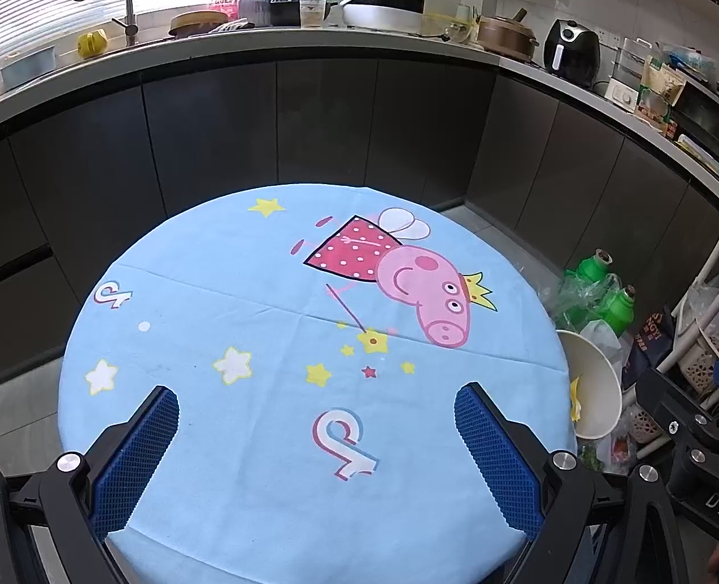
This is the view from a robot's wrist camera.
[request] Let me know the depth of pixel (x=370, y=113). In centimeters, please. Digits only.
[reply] 101.1
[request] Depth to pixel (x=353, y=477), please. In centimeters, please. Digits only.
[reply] 24.3
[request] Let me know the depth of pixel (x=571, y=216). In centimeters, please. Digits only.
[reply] 124.7
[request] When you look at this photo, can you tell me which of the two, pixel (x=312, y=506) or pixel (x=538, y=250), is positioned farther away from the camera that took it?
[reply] pixel (x=538, y=250)
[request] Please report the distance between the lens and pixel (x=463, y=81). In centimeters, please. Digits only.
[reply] 115.4
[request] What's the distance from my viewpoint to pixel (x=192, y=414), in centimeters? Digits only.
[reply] 25.8
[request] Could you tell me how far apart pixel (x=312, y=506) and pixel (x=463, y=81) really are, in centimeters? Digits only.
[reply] 143.7
